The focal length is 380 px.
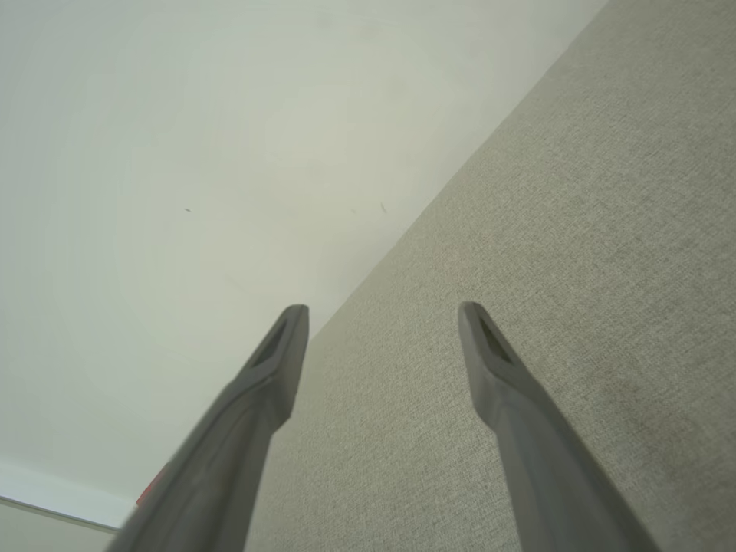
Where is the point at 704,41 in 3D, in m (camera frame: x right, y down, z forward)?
(0.193, -0.137, 0.203)

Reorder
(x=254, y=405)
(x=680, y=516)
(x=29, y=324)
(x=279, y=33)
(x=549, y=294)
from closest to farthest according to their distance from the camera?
(x=254, y=405) → (x=680, y=516) → (x=549, y=294) → (x=279, y=33) → (x=29, y=324)

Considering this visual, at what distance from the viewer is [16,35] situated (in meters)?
0.517

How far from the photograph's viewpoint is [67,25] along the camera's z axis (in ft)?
1.672

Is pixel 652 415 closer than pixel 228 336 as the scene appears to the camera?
Yes

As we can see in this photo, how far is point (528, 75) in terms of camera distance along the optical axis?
51.2 centimetres

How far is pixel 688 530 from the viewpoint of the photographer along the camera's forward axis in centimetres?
10.4

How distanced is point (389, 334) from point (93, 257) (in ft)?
2.017

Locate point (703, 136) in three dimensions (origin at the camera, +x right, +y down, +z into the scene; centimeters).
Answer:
(16.3, -6.8, 17.1)

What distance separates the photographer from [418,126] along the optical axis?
55.4 cm

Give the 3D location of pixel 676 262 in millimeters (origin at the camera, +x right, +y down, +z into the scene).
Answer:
(134, -6, 151)

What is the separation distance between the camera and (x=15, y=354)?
80.2 cm

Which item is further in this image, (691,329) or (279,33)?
(279,33)

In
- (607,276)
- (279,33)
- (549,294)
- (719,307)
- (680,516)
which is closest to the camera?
(680,516)

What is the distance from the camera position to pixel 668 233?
6.32 inches

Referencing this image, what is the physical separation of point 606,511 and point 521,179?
27.0cm

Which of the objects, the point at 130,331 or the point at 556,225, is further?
the point at 130,331

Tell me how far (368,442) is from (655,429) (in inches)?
7.46

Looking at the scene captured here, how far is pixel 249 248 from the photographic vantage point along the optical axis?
662 millimetres

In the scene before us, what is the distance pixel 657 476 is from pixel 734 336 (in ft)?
0.190

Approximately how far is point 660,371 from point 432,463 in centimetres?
12.9

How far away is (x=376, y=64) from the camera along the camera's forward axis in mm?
519

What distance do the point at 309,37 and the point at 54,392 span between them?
0.914 metres
